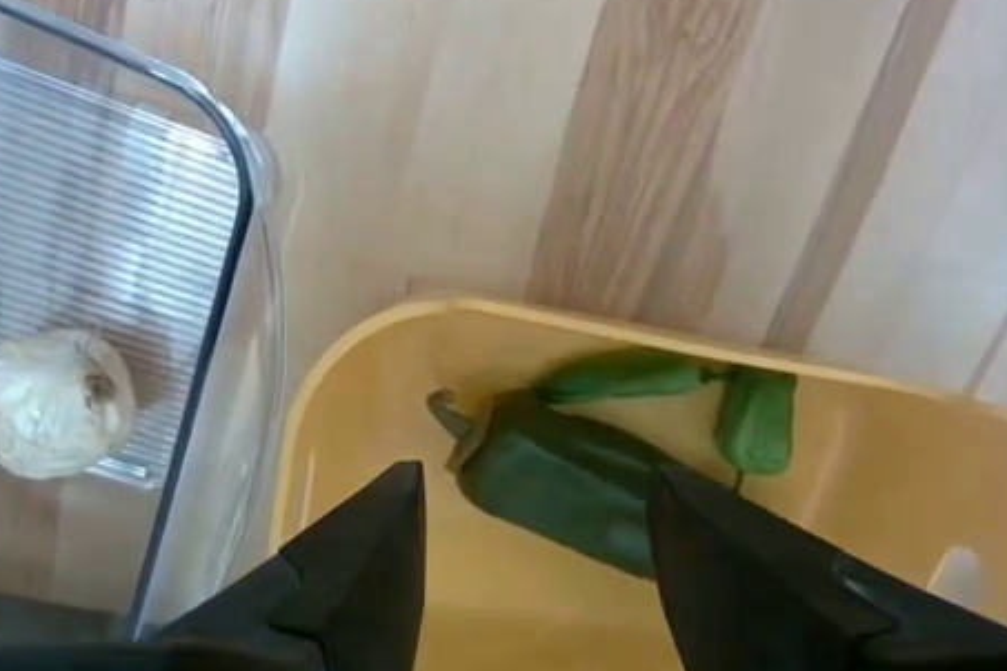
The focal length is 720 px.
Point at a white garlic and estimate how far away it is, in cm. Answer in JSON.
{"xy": [47, 401], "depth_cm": 19.5}
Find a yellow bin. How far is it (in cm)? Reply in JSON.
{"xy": [865, 421], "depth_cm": 24.9}
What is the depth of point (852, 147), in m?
0.23
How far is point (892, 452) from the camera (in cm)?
24.0
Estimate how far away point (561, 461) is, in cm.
22.2
